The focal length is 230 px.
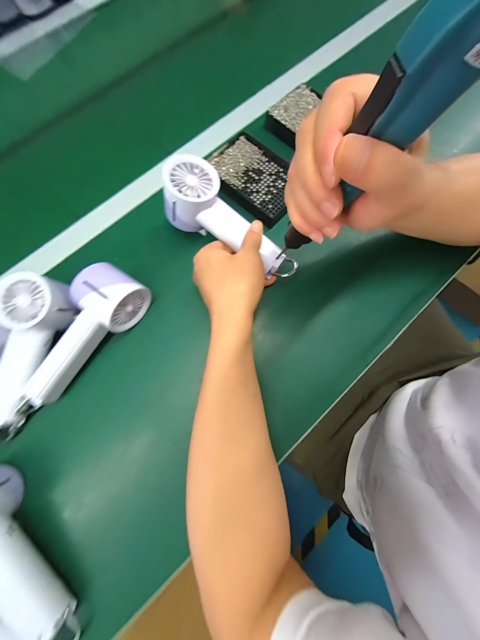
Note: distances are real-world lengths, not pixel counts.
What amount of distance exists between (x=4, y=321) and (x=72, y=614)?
0.304 m

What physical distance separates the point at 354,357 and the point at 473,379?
13.7 cm

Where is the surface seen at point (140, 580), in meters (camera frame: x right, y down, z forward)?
(-0.145, 0.378, 0.336)

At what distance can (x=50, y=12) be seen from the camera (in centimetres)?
47.8

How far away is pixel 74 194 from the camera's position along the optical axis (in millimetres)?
752

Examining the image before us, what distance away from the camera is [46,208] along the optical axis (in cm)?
76.9

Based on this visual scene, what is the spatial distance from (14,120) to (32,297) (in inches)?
26.33

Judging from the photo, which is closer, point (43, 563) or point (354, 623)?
point (354, 623)

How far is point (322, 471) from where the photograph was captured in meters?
0.419

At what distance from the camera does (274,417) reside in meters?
0.286

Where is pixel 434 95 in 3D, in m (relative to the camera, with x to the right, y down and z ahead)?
(0.089, -0.103, 0.106)

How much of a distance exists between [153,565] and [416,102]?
58.4cm

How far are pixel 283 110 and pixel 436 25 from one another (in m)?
0.350

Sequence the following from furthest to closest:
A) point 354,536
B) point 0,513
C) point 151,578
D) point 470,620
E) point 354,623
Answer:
point 354,536 > point 151,578 > point 0,513 > point 354,623 > point 470,620

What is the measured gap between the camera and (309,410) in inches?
11.45

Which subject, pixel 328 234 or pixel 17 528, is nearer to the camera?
pixel 328 234

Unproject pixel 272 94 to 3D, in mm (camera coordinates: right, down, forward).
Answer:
(57, -402, 412)

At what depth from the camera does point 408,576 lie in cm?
17.6

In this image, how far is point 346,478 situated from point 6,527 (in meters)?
0.446

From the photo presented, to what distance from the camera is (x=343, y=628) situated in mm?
155

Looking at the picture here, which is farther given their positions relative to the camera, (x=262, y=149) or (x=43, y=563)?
(x=262, y=149)

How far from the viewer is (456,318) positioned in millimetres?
1097

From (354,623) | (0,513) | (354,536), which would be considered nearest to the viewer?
(354,623)
